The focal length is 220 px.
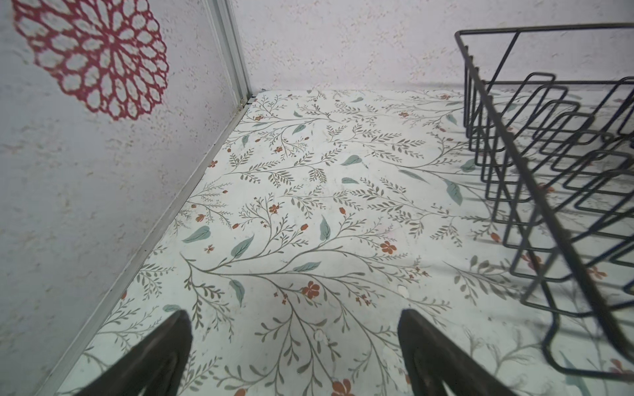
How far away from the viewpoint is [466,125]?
32.6 centimetres

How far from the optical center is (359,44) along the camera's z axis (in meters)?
0.431

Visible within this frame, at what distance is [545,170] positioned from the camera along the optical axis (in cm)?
26.8

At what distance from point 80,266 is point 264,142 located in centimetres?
27.9

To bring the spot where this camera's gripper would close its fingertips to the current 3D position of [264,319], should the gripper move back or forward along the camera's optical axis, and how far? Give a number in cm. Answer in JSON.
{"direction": "forward", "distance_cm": 10.8}

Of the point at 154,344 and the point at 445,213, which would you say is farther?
the point at 445,213

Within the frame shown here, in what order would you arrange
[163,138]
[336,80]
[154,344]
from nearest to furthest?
[154,344] → [163,138] → [336,80]

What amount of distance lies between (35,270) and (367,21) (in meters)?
0.565

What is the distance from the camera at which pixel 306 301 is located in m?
0.207

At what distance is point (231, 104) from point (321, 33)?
24.2cm

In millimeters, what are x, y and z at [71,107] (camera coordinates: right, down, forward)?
(-241, -89, 236)

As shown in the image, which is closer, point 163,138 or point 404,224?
point 404,224

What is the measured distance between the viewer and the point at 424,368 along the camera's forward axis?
0.244ft

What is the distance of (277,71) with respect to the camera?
501 mm

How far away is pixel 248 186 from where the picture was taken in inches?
12.30

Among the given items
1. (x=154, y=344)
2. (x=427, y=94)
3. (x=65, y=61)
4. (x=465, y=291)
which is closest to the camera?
(x=154, y=344)

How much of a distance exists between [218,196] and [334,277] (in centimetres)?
18.6

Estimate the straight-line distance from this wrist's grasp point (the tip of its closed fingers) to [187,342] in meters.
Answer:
0.047

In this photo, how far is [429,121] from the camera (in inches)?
14.11

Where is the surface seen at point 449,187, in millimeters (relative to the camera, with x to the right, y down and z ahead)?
(185, -10, 270)

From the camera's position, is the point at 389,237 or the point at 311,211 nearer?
the point at 389,237

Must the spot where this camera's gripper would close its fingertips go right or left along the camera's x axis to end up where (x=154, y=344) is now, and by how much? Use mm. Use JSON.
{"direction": "left", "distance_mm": 50}

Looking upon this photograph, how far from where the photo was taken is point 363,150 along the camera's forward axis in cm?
33.3

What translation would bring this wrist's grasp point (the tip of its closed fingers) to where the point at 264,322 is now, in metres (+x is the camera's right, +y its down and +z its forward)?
(-0.029, 0.056, 0.106)

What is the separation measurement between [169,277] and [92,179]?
145 millimetres

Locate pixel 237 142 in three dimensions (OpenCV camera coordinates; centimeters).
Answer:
(-10.5, -8.8, 38.4)

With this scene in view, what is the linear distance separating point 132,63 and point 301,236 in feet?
1.011
